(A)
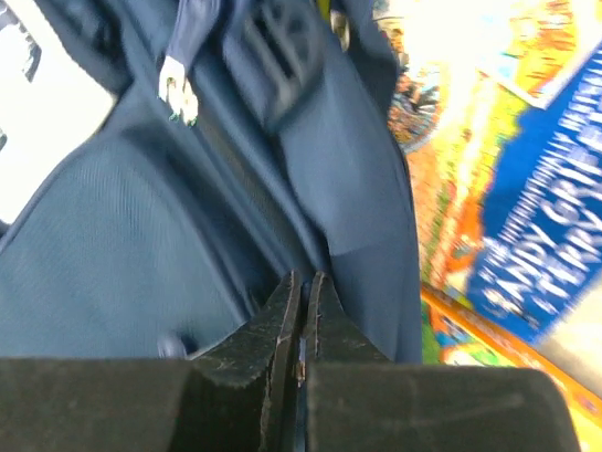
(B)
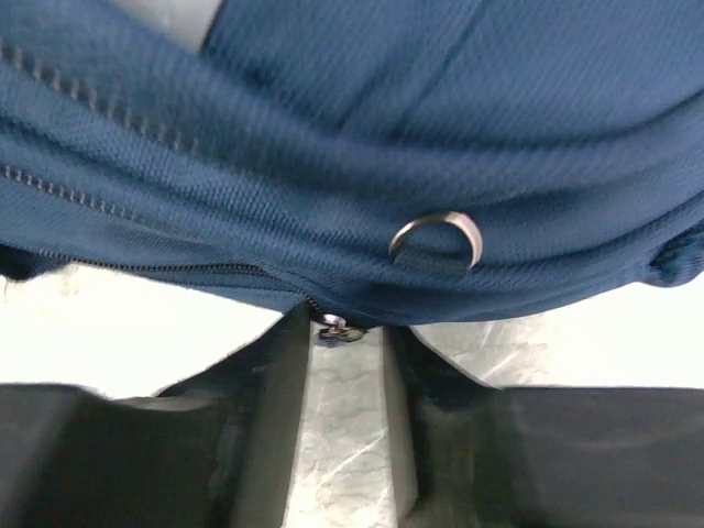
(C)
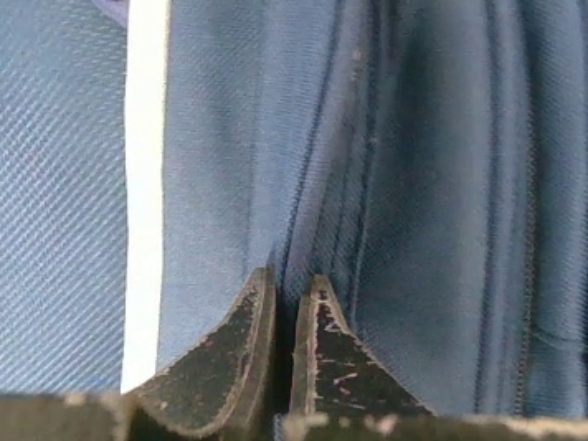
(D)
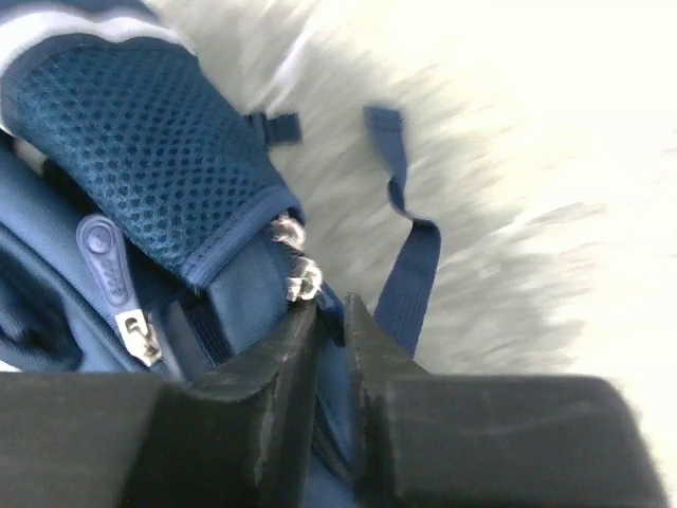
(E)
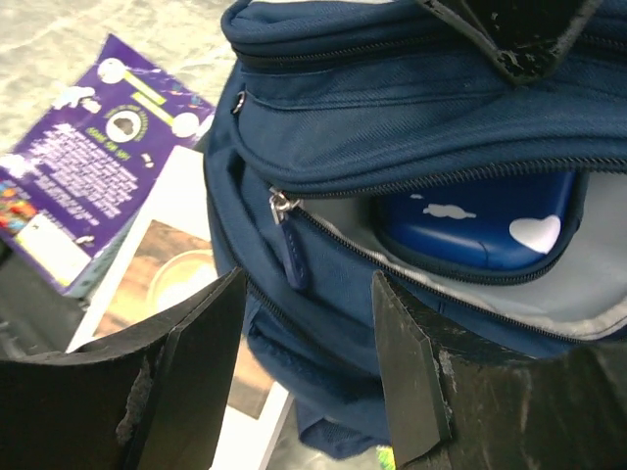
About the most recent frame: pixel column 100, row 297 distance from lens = 272 millimeters
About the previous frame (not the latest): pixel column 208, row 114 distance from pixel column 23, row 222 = 68 millimeters
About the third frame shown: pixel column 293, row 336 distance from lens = 103 millimeters
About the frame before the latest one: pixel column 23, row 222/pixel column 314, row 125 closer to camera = Pixel column 23, row 222
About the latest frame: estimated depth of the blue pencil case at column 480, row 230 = 159 millimeters
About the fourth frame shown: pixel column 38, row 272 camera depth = 138 millimeters
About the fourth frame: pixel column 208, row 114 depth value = 136 millimeters
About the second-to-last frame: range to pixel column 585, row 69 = 231 millimeters
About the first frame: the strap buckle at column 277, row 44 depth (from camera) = 153 millimeters
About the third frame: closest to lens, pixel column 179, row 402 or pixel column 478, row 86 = Pixel column 179, row 402
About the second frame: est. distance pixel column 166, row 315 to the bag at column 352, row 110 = 138 millimeters
